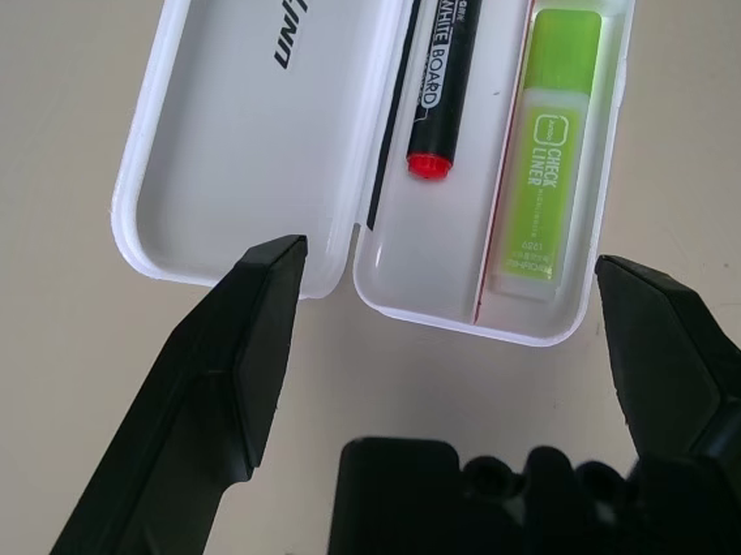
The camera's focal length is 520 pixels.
Sweeping the green highlighter near [552, 111] away from the marker near [431, 156] means moving it which way in the image, left or right? Answer: right
Someone facing the camera is told to glance toward the green highlighter near [552, 111]. With 12 o'clock straight ahead, should they glance nearer 9 o'clock or 3 o'clock? Answer: 9 o'clock
